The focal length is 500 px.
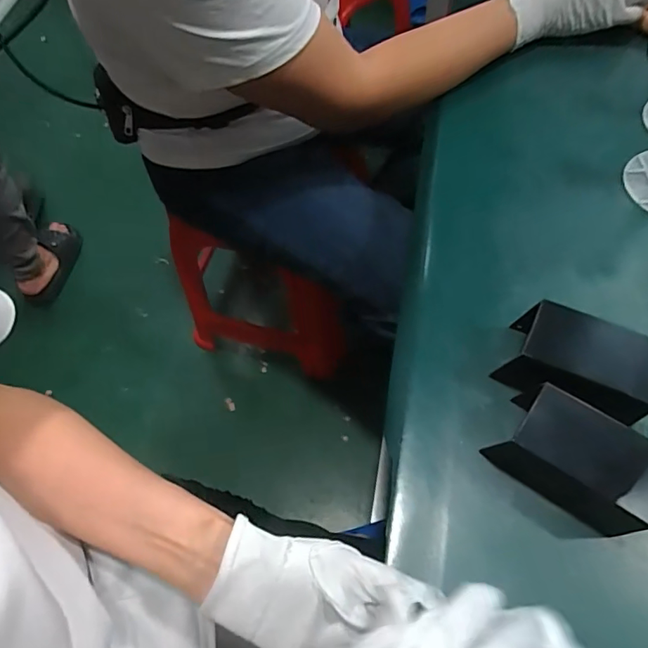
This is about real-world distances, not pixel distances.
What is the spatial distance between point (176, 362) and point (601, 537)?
1.09m

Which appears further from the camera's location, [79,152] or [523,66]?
[79,152]

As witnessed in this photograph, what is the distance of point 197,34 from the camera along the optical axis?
43.7 centimetres

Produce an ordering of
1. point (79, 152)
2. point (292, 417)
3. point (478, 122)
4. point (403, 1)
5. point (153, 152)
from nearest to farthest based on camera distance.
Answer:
1. point (478, 122)
2. point (153, 152)
3. point (292, 417)
4. point (403, 1)
5. point (79, 152)

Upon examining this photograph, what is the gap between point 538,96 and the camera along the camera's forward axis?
1.921ft

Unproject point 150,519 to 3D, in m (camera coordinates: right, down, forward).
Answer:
(-0.115, 0.130, 0.322)

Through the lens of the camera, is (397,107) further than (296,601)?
Yes

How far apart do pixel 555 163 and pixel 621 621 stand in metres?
0.42

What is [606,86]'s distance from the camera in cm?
60.0

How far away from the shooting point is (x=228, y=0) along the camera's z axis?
16.50 inches

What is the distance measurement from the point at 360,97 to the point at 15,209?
0.98 m

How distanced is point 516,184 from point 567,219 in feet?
0.20

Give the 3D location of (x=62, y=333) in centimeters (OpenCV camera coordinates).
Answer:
(-71.0, 2.6, 131.1)

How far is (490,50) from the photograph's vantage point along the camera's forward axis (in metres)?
0.62

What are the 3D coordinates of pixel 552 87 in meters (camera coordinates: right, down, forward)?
(0.261, -0.271, 0.595)

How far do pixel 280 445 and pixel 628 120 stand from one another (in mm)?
944

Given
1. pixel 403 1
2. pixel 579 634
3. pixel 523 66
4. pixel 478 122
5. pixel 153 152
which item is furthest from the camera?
pixel 403 1

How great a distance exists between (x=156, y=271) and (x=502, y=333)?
1.20m

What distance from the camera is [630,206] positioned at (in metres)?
0.52

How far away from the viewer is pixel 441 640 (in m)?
0.28

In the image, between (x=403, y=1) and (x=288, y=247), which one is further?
(x=403, y=1)

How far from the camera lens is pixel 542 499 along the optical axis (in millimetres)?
385

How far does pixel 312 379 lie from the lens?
49.30 inches
